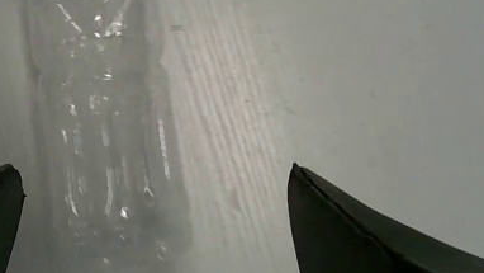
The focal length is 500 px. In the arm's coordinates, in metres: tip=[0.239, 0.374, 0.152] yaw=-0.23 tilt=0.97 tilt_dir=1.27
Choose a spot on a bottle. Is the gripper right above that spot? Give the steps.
Bottle: pixel (105, 131)
Going straight down, the gripper lands at: (138, 171)
Error right in the image ≈ -0.019 m
Error up in the image ≈ 0.022 m
Image right, in the arm's axes = (cos(yaw), sin(yaw)) = (cos(-0.23), sin(-0.23)) = (0.974, -0.228)
Image up, in the arm's axes = (-sin(yaw), cos(yaw)) = (0.228, 0.974)
Move = error right × image right + error up × image up = -0.019 × (0.974, -0.228) + 0.022 × (0.228, 0.974) = (-0.013, 0.026) m
Target = tip + move = (0.239, 0.374) + (-0.013, 0.026) = (0.226, 0.400) m
Distance to move = √((-0.013)² + 0.026²) = 0.029 m
Lined up (within 0.02 m)? 0.029 ≥ 0.02, so no
